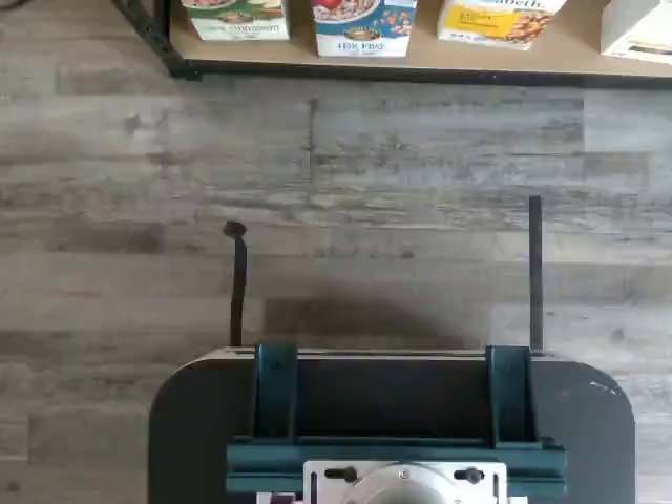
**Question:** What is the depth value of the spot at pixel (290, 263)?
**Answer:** 98.8 centimeters

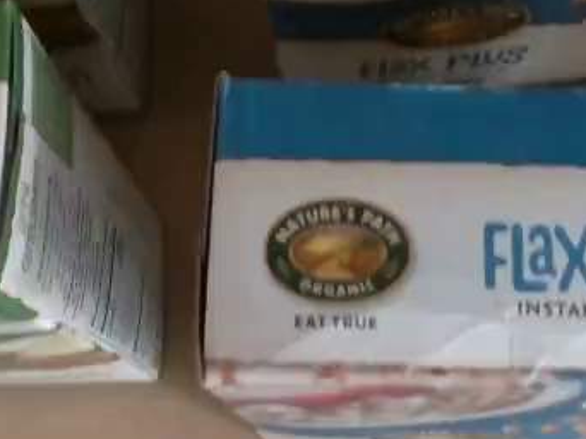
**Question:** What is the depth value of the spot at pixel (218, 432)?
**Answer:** 40.3 centimeters

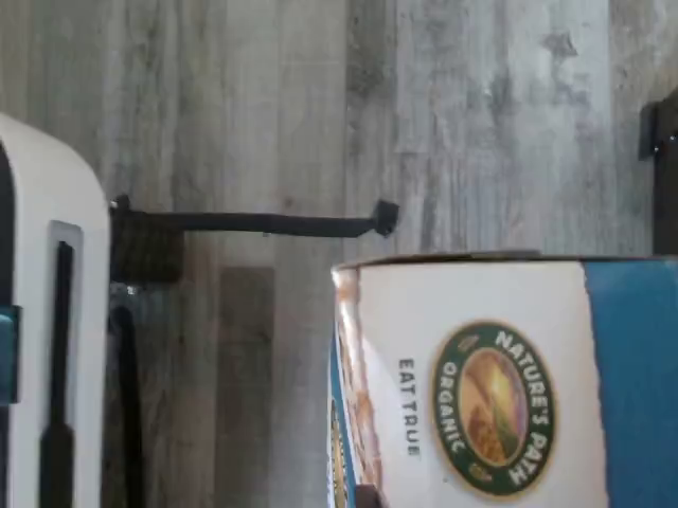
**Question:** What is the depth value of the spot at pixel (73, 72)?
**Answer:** 66.3 centimeters

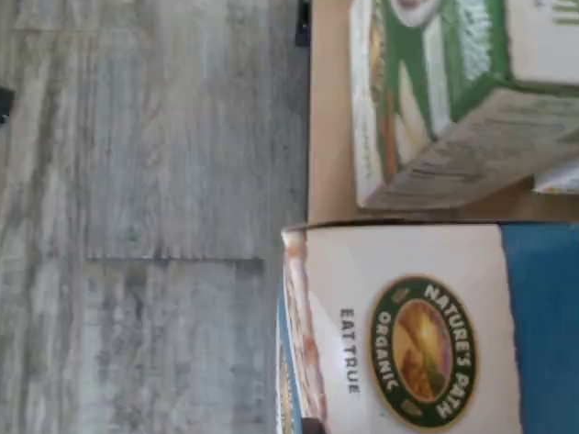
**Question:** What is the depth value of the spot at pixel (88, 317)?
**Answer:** 40.6 centimeters

